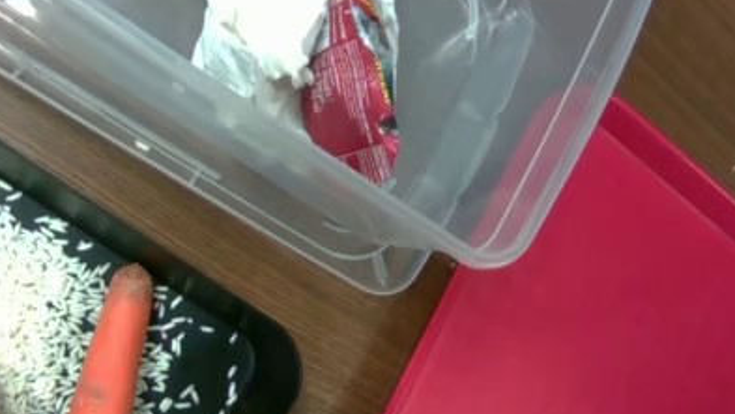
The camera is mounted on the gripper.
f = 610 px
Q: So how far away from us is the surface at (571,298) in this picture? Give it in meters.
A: around 0.355 m
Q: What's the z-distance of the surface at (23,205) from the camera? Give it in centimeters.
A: around 24.3 cm
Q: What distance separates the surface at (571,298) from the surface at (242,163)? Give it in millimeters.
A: around 204 mm
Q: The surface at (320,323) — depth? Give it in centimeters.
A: around 29.5 cm
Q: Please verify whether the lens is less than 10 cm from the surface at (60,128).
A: no
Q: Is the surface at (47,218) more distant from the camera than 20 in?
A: no
